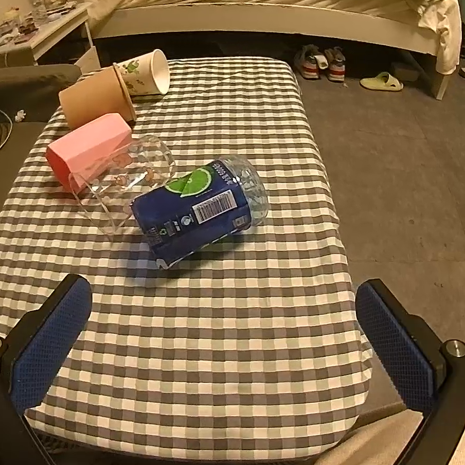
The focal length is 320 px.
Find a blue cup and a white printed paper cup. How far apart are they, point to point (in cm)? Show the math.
Blue cup: pixel (197, 210), depth ~ 25.2 cm
White printed paper cup: pixel (146, 73), depth ~ 42.9 cm
Gap in the image plane ~ 20.4 cm
Depth gap = 42.9 - 25.2 = 17.7 cm
Distance = sqrt(gap in the image plane**2 + depth gap**2) = sqrt(20.4**2 + 17.7**2) = 27.0 cm
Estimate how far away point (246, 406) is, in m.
0.198
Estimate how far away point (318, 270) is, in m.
0.276
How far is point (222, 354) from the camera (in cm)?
22.8
